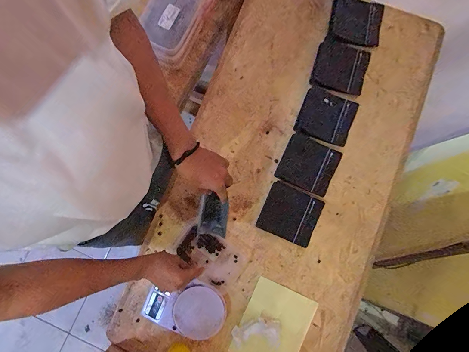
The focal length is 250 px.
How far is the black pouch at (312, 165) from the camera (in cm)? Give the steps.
Edge pixels: (283, 153), (333, 175)
Actual size: about 14.9 cm
Size in the image = sqrt((333 - 283)^2 + (175 - 153)^2) = 55 px
Distance = focal length * actual size / size in the image = 250 * 14.9 / 55 = 67.7 cm
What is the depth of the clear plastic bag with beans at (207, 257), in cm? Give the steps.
Edge pixels: (185, 233), (232, 280)
Actual size: about 17.6 cm
Size in the image = sqrt((232 - 185)^2 + (280 - 233)^2) = 66 px
Distance = focal length * actual size / size in the image = 250 * 17.6 / 66 = 66.7 cm
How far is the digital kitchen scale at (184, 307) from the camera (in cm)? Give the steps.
Edge pixels: (141, 311), (226, 311)
Actual size: about 21.4 cm
Size in the image = 226 - 141 = 85 px
Distance = focal length * actual size / size in the image = 250 * 21.4 / 85 = 62.9 cm
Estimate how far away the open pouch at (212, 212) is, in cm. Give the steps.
Edge pixels: (212, 192), (212, 236)
Actual size: about 10.3 cm
Size in the image = 236 - 192 = 44 px
Distance = focal length * actual size / size in the image = 250 * 10.3 / 44 = 58.5 cm
